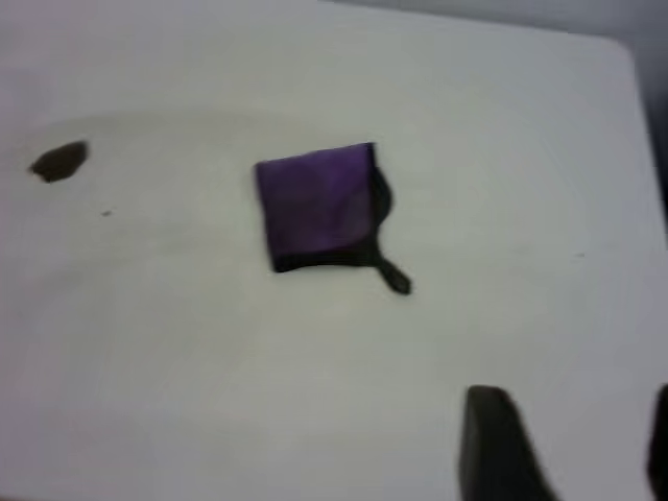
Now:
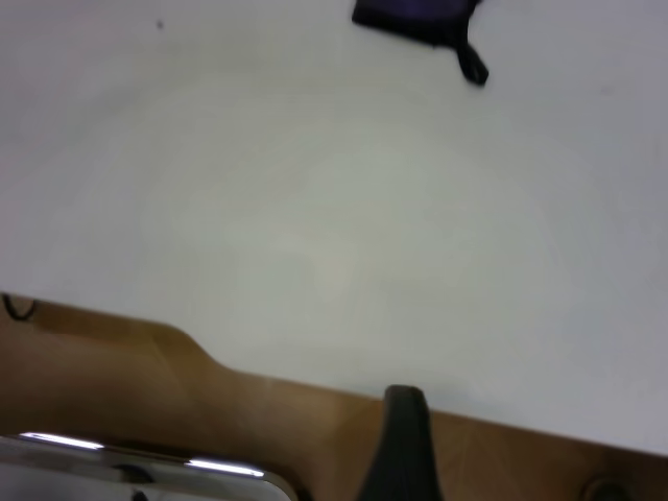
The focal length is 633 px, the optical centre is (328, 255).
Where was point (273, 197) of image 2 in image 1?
[216, 359]
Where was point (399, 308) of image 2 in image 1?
[352, 465]
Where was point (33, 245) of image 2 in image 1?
out of view
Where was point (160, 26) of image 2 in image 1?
[108, 212]
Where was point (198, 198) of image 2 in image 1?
[138, 365]
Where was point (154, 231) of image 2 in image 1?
[90, 401]
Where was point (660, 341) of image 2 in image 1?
[623, 481]
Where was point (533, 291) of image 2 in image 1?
hidden
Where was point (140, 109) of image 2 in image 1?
[83, 284]
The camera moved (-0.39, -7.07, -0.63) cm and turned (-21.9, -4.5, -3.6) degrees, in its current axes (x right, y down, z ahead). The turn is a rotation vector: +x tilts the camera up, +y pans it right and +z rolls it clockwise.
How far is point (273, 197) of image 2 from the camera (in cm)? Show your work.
Same point in image 1: (216, 359)
Lens distortion: small
Corrected for the turn = (216, 359) rotated by (21.9, 4.5, 3.6) degrees = (268, 108)
Shift in y = 108 - 197 = -89 px
Pixels from centre = 108 - 255 = -147 px
Depth = (focal length * move down - pixels from centre * move ahead) / shift = (633 * (-7.07) - (-147) * (-0.63)) / (-89) = (-4475.31 - 92.61) / (-89) = -4567.92 / (-89) = 51.3 cm
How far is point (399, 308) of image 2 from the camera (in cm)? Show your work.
Same point in image 1: (352, 465)
Lens distortion: small
Corrected for the turn = (352, 465) rotated by (21.9, 4.5, 3.6) degrees = (395, 219)
Shift in y = 219 - 308 = -89 px
Pixels from centre = 219 - 255 = -36 px
Depth = (focal length * move down - pixels from centre * move ahead) / shift = (633 * (-7.07) - (-36) * (-0.63)) / (-89) = (-4475.31 - 22.68) / (-89) = -4497.99 / (-89) = 50.5 cm
